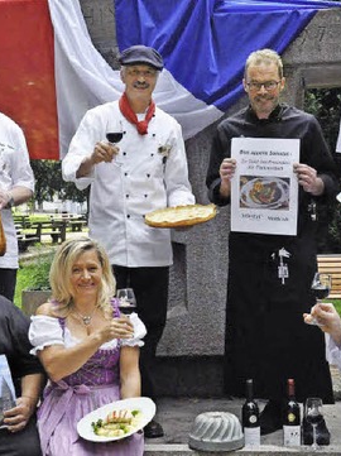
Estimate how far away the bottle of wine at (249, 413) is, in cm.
424.6
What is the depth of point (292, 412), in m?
4.219
